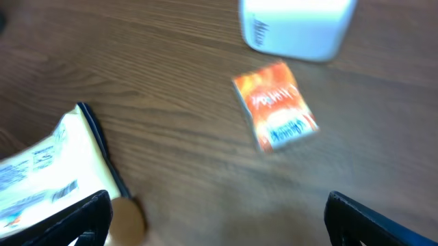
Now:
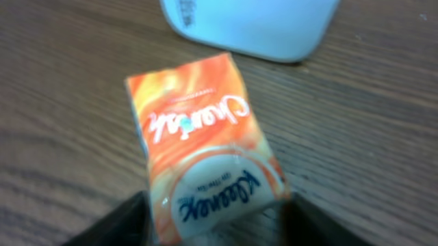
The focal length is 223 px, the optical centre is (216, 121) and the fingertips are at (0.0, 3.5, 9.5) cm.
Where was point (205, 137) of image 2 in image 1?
[279, 106]
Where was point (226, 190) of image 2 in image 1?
[291, 128]
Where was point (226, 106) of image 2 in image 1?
[287, 91]
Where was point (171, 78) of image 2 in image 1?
[258, 79]
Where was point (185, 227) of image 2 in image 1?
[274, 143]
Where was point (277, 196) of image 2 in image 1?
[314, 130]
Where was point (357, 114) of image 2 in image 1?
[361, 90]
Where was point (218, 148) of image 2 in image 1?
[286, 110]
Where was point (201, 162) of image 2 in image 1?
[278, 117]
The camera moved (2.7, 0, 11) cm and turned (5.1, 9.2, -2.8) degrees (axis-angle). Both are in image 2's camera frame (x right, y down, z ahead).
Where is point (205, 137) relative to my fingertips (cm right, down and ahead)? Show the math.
In image 1: (279, 106)
Lens distortion: small
With the camera's turn undone = (279, 106) rotated by (-5.1, -9.2, 2.8) degrees = (242, 128)
Disparity in x = 242 - 205 = 37 px
Pixels from centre = 242 - 216 = 26 px
Depth = (focal length * move right - pixels from centre * move ahead) / disparity = (223 * 2.7 - 26 * 11) / 37 = (602.1 - 286) / 37 = 316.1 / 37 = 8.5 cm
Right of the camera = (x - centre x) * depth / focal length = (205 - 216) * 8.5 / 223 = -0.4 cm
Down from the camera = (y - centre y) * depth / focal length = (137 - 121) * 8.5 / 223 = 0.6 cm
From the fingertips = (right, down, depth) - fingertips = (-0.4, 0.6, 8.5) - (0.0, 3.5, 9.5) = (-0.4, -2.9, -1.0) cm
Between the fingers? no
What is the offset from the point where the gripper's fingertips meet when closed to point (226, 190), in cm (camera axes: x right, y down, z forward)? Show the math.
In image 1: (291, 128)
Lens distortion: small
With the camera's turn undone = (291, 128) rotated by (-5.1, -9.2, 2.8) degrees = (252, 150)
Disparity in y = 150 - 190 = -40 px
Pixels from centre = 150 - 121 = 29 px
Depth = (focal length * move down - pixels from centre * move ahead) / disparity = (223 * 0 - 29 * 11) / (-40) = (0 - 319) / (-40) = -319 / (-40) = 8.0 cm
Right of the camera = (x - centre x) * depth / focal length = (226 - 216) * 8.0 / 223 = 0.4 cm
Down from the camera = (y - centre y) * depth / focal length = (190 - 121) * 8.0 / 223 = 2.5 cm
From the fingertips = (right, down, depth) - fingertips = (0.4, 2.5, 8.0) - (0.0, 3.5, 9.5) = (0.4, -1.0, -1.5) cm
Between the fingers? maybe
